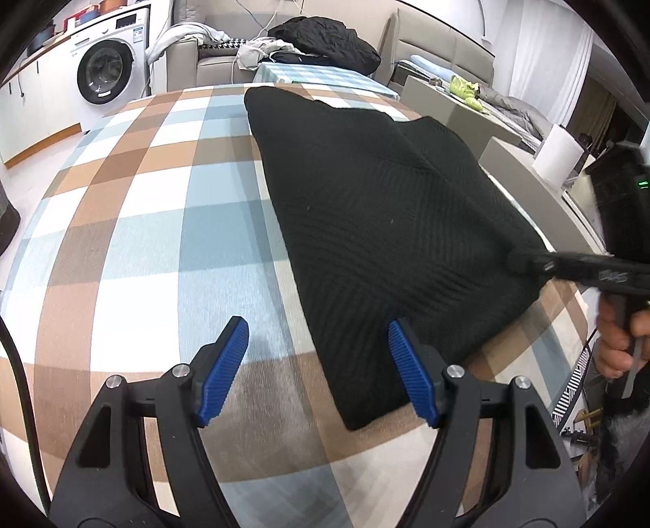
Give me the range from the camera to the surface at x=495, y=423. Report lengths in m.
The surface at x=495, y=423 sits about 0.056 m away.

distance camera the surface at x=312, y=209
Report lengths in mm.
176 mm.

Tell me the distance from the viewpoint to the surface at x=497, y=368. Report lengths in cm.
The surface at x=497, y=368 sits about 15.4 cm away.

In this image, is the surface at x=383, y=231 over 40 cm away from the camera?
no

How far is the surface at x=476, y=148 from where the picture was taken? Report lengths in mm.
Roughly 795 mm.

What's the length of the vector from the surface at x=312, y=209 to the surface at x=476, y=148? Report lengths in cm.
About 100.3 cm, straight-line.

